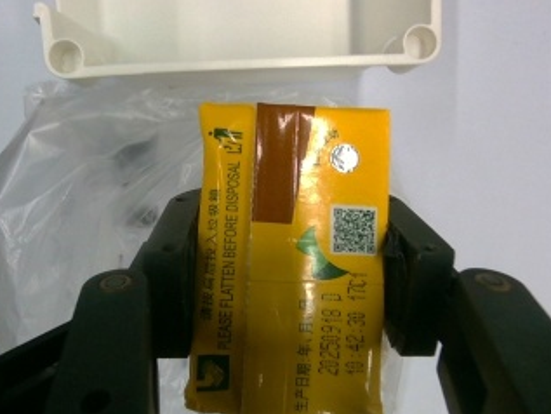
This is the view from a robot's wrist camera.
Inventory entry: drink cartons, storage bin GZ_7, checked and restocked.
Tell me the distance from the viewpoint to the point at 537,166. Spell it out.

two hundred seventy-eight millimetres

Okay, how far behind the yellow drink carton at 292,260 does the point at 419,56 sit? Spell it out.

one hundred six millimetres

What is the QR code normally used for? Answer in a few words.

Scanning to get information

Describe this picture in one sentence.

Black gripper jaws hold a yellow carton with printed text and a QR code, with clear plastic and an off-white plastic tray on the pale surface behind it.

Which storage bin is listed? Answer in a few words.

GZ_7

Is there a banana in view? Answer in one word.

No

